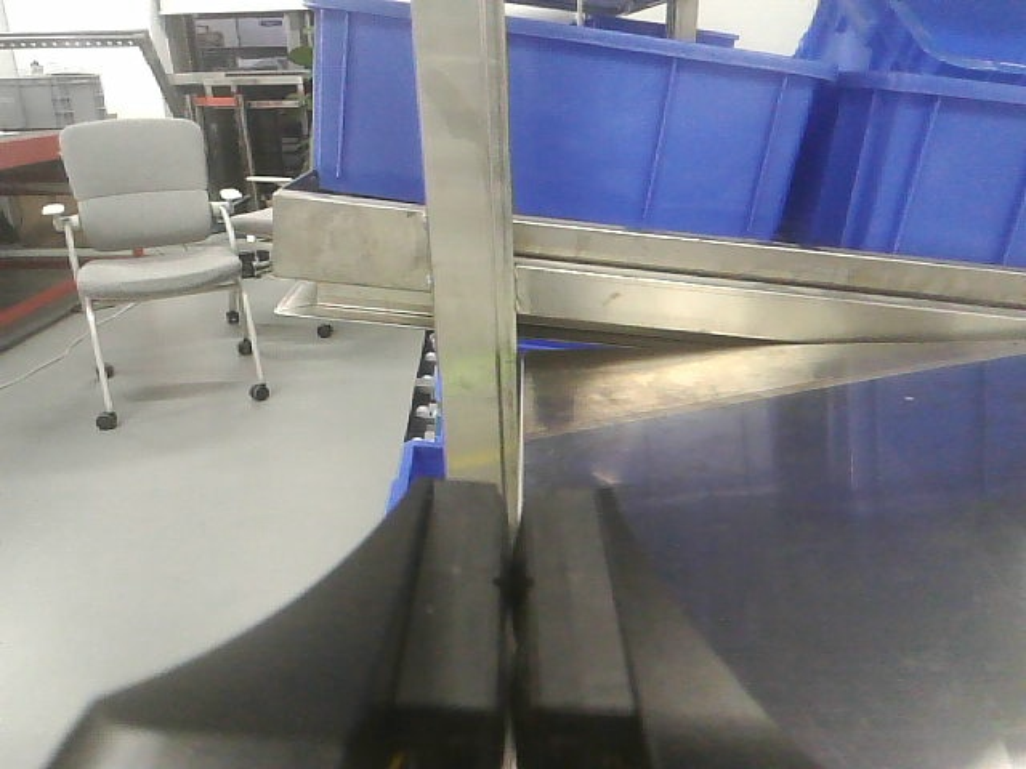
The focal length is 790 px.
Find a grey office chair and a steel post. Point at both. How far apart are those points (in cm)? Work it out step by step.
Grey office chair: pixel (153, 226), depth ≈ 263.6 cm
Steel post: pixel (465, 239), depth ≈ 55.8 cm
Offset across the image ≈ 115.5 cm
Depth offset = 263.6 − 55.8 = 207.8 cm
Straight-line distance = √(offset across the image² + depth offset²) = √(115.5² + 207.8²) = 237.7 cm
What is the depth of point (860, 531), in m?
0.375
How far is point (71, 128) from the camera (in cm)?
251.2
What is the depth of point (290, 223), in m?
0.629
